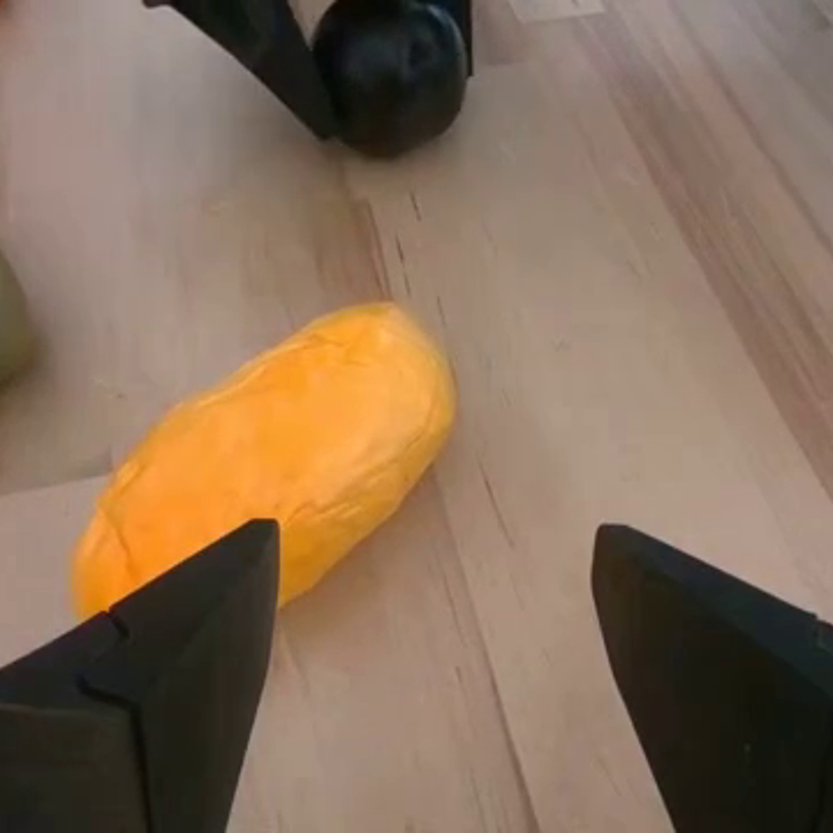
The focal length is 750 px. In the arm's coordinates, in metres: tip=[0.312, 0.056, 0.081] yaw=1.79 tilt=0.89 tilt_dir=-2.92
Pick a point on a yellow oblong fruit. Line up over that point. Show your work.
Yellow oblong fruit: at (301, 447)
Spot straight below the gripper: (426, 681)
Error right in the picture ≈ -0.030 m
Error up in the picture ≈ 0.041 m
Picture right, in the arm's axes = (cos(yaw), sin(yaw)) = (cos(1.79), sin(1.79)) = (-0.217, 0.976)
Picture up, in the arm's axes = (-sin(yaw), cos(yaw)) = (-0.976, -0.217)
Move = error right · picture right + error up · picture up = -0.030 · (-0.217, 0.976) + 0.041 · (-0.976, -0.217) = (-0.034, -0.038) m
Target = tip + move = (0.312, 0.056) + (-0.034, -0.038) = (0.278, 0.018) m
Distance to move = √((-0.034)² + (-0.038)²) = 0.051 m
Lined up before moving (within 0.02 m)? 0.051 ≥ 0.02, so no
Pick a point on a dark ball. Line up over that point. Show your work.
Dark ball: at (389, 42)
Spot straight below the gripper: (426, 681)
Error right in the picture ≈ -0.009 m
Error up in the picture ≈ 0.198 m
Picture right, in the arm's axes = (cos(yaw), sin(yaw)) = (cos(1.79), sin(1.79)) = (-0.217, 0.976)
Picture up, in the arm's axes = (-sin(yaw), cos(yaw)) = (-0.976, -0.217)
Move = error right · picture right + error up · picture up = -0.009 · (-0.217, 0.976) + 0.198 · (-0.976, -0.217) = (-0.191, -0.052) m
Target = tip + move = (0.312, 0.056) + (-0.191, -0.052) = (0.121, 0.004) m
Distance to move = √((-0.191)² + (-0.052)²) = 0.198 m
Lined up before moving (within 0.02 m)? 0.198 ≥ 0.02, so no
